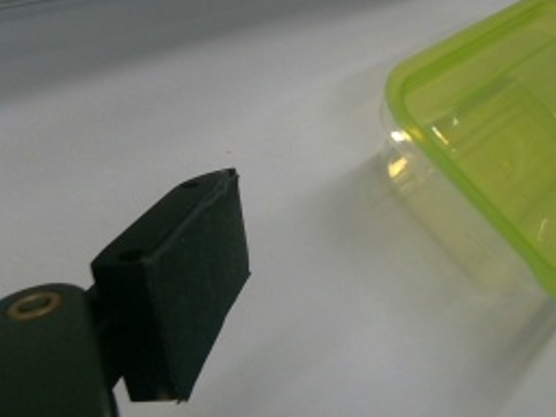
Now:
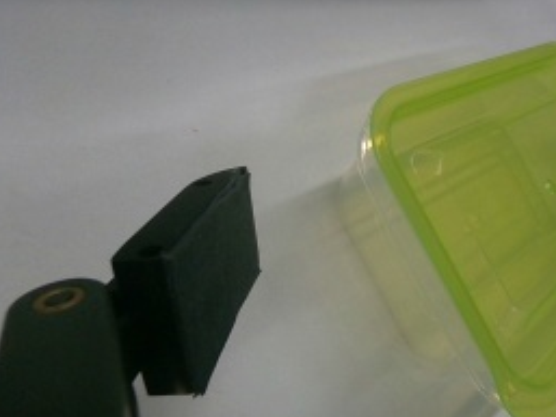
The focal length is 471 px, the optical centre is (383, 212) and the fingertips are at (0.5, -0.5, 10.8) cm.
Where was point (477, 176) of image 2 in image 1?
[502, 126]
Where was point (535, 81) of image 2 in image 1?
[531, 29]
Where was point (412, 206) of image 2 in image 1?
[445, 164]
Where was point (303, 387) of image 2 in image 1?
[374, 326]
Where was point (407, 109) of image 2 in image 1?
[415, 80]
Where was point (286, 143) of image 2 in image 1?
[322, 138]
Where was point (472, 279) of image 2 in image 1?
[515, 217]
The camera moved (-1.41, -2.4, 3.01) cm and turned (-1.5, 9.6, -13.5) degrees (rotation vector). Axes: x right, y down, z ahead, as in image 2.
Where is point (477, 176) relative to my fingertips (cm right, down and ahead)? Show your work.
Same point in image 1: (502, 126)
Lens distortion: small
With the camera's turn undone = (502, 126) rotated by (1.5, -9.6, 13.5) degrees = (439, 136)
Parallax in y = 136 - 176 = -40 px
Pixels from centre = 136 - 212 = -76 px
Depth = (focal length × move down - pixels from centre × move ahead) / parallax = (471 × (-2.4) - (-76) × 3.01) / (-40) = (-1130.4 - (-228.76)) / (-40) = -901.64 / (-40) = 22.5 cm
Right of the camera = (x - centre x) × depth / focal length = (477 - 383) × 22.5 / 471 = 4.5 cm
Down from the camera = (y - centre y) × depth / focal length = (176 - 212) × 22.5 / 471 = -1.7 cm
Offset = (right, down, depth) - fingertips = (4.5, -1.7, 22.5) - (0.5, -0.5, 10.8) = (4.0, -1.2, 11.7) cm
Would the fingertips close on that exact spot? no
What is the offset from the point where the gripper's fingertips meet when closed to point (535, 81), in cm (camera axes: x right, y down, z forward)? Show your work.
Same point in image 1: (531, 29)
Lens distortion: small
With the camera's turn undone = (531, 29) rotated by (1.5, -9.6, 13.5) degrees = (488, 53)
Parallax in x = 488 - 535 = -47 px
Pixels from centre = 488 - 383 = 105 px
Depth = (focal length × move right - pixels from centre × move ahead) / parallax = (471 × (-1.41) - 105 × 3.01) / (-47) = (-664.11 - 316.05) / (-47) = -980.16 / (-47) = 20.9 cm
Right of the camera = (x - centre x) × depth / focal length = (535 - 383) × 20.9 / 471 = 6.7 cm
Down from the camera = (y - centre y) × depth / focal length = (81 - 212) × 20.9 / 471 = -5.8 cm
Offset = (right, down, depth) - fingertips = (6.7, -5.8, 20.9) - (0.5, -0.5, 10.8) = (6.2, -5.3, 10.1) cm
Would the fingertips close on that exact spot? no
